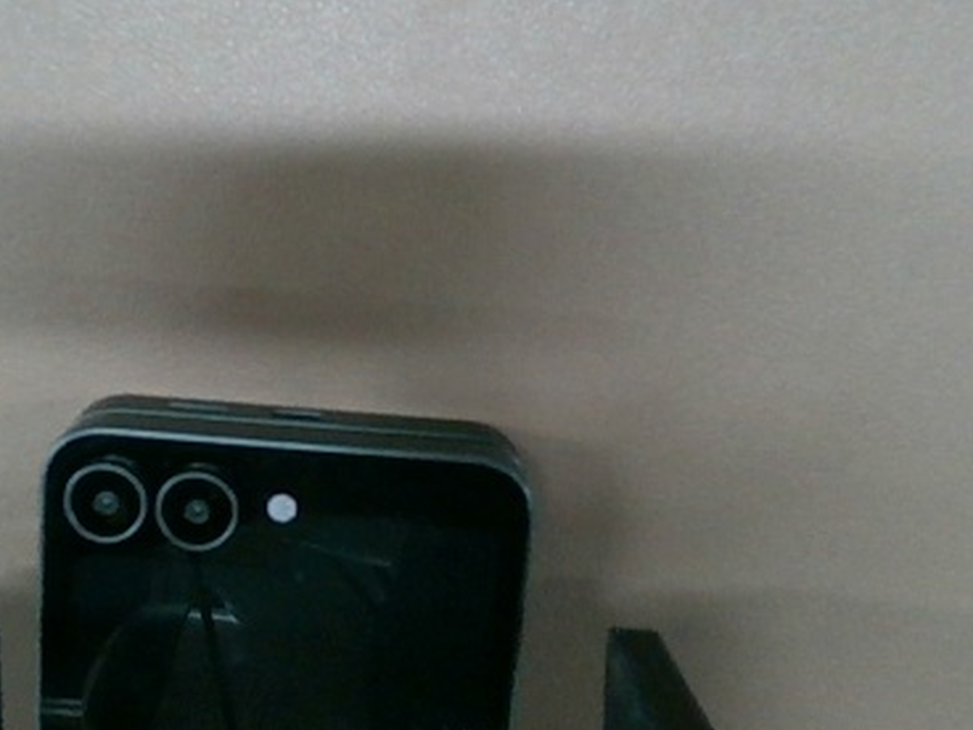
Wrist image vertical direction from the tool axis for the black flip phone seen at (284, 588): Up.
